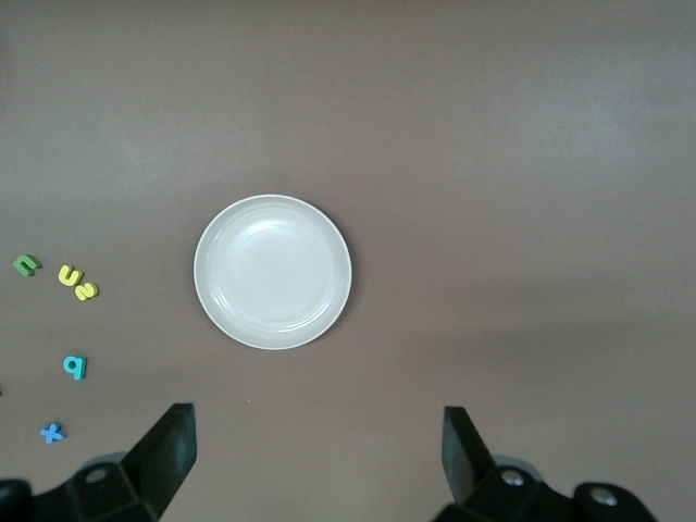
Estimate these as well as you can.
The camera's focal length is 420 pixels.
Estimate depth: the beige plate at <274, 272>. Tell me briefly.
Somewhere near 55.0 centimeters.
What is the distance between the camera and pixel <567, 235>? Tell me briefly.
Looks like 54.8 centimeters.
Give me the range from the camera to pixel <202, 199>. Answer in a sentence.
That's 54.2 centimeters.
